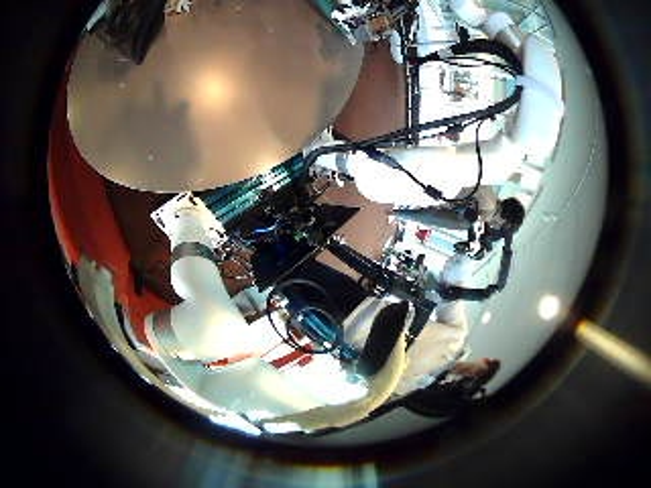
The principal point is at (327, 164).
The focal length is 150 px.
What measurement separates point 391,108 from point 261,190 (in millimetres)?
2438

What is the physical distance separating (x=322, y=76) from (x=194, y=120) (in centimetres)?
32.1

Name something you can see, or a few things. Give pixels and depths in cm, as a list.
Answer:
- table [204, 92]: 21.2 cm

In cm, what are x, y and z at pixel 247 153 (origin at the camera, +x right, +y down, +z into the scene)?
(-17.1, -2.5, 30.3)

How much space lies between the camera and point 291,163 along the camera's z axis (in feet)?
1.567

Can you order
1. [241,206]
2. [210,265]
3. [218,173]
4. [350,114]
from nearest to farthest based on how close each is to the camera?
1. [210,265]
2. [218,173]
3. [241,206]
4. [350,114]

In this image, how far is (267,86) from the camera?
29.2 centimetres

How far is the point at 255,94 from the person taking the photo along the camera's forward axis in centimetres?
28.0

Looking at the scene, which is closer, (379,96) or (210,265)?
(210,265)

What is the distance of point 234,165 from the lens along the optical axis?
290 mm

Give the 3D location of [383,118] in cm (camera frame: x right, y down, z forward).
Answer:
(82.5, -68.9, 216.3)

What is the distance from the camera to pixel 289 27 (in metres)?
0.275

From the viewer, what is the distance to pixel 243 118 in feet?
0.912

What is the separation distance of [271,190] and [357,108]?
1.523 meters

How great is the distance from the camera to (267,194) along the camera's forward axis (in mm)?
437

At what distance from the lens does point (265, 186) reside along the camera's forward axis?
42.9 cm

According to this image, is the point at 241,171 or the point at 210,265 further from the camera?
the point at 241,171

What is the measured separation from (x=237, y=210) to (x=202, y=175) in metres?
0.168
